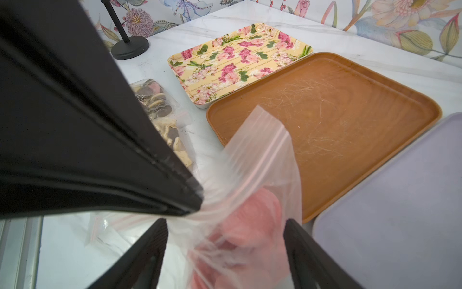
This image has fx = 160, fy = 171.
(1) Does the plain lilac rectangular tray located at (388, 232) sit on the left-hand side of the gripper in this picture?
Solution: no
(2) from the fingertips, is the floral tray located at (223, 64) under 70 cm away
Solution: yes
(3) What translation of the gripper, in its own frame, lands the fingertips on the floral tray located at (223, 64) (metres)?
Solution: left by 0.008; up by 0.062; forward by 0.357
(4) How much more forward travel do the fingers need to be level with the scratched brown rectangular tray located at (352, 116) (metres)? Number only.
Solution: 0.184
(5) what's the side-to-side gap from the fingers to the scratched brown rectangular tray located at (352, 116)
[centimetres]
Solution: right by 20.0
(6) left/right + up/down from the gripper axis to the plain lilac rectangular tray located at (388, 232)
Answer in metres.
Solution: right by 0.167; down by 0.067
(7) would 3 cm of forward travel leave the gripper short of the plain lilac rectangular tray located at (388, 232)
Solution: yes
